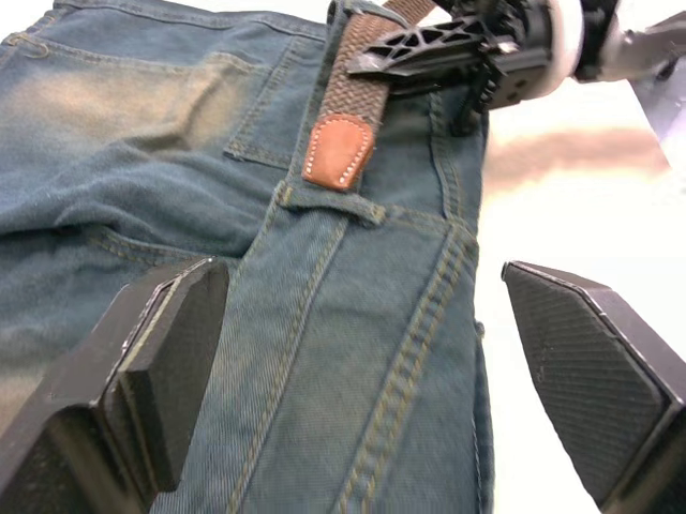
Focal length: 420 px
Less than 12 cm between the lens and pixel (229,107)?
No.
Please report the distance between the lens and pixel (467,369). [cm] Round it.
Approximately 18 cm.
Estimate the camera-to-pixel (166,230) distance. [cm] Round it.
Approximately 21 cm.
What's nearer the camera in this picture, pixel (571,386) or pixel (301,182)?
Pixel (571,386).
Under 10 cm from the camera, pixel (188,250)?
No.
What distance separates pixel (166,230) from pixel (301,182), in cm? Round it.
Approximately 7 cm.
